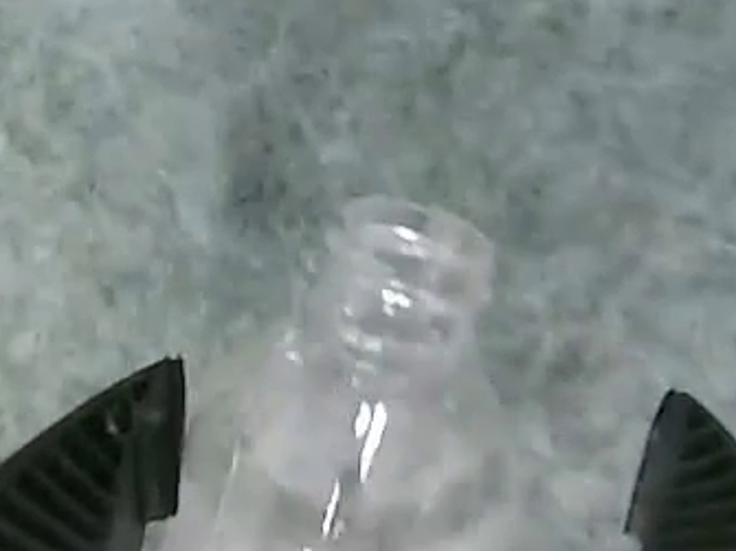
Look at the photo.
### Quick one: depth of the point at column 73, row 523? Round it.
Around 10 cm

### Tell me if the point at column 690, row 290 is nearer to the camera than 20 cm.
Yes

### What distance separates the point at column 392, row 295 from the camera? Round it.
Around 14 cm

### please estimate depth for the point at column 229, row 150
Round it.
Around 13 cm

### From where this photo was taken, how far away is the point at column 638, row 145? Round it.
Around 13 cm

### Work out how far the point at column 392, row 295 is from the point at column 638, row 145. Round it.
Around 4 cm

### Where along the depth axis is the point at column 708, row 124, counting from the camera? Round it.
Around 13 cm

